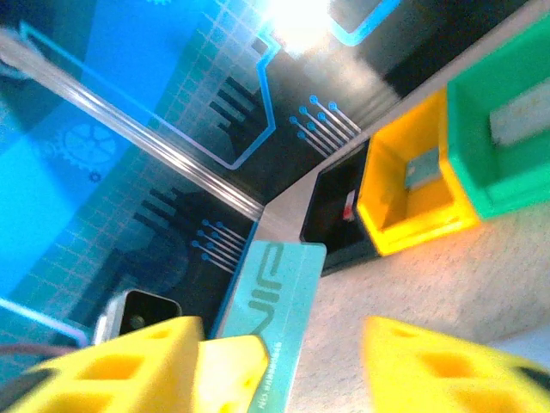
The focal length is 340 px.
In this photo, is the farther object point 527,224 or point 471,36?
point 471,36

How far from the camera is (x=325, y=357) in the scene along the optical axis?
0.43 metres

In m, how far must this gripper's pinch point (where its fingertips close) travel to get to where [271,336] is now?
0.06

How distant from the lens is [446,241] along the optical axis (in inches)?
14.71

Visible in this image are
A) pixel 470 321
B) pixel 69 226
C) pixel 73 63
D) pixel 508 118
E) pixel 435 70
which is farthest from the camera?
pixel 73 63

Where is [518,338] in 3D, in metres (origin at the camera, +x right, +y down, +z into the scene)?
(0.183, 0.097, 0.252)

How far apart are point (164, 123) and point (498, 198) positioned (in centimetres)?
80.4

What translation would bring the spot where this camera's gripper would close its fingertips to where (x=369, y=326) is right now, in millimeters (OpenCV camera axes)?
(23, -4, -5)

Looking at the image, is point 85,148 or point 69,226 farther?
point 85,148

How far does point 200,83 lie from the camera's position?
2.537 feet

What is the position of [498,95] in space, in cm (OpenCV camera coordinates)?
(25.8, -13.3, 38.6)

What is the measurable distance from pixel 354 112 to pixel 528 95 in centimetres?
37.0

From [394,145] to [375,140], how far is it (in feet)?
0.10

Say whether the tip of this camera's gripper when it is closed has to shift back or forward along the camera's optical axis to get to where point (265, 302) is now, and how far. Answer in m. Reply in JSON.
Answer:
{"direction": "forward", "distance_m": 0.071}

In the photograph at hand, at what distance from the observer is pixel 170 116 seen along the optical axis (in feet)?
2.86

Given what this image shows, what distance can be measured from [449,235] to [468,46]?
0.38 m

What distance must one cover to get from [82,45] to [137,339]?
91.6 cm

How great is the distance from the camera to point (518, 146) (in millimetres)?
357

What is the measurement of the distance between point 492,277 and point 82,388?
13.40 inches

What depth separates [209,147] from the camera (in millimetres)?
917

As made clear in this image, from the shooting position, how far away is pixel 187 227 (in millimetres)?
905

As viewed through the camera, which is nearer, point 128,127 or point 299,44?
point 299,44

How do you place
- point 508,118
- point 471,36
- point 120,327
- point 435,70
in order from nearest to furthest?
point 120,327 < point 508,118 < point 471,36 < point 435,70

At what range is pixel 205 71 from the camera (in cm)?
74.4

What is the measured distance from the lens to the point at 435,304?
1.115 ft

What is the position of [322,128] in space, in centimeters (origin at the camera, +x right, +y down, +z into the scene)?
(10.6, -18.5, 76.8)

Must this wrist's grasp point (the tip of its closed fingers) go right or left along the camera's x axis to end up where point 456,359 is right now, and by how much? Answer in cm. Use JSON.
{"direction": "right", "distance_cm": 3.6}
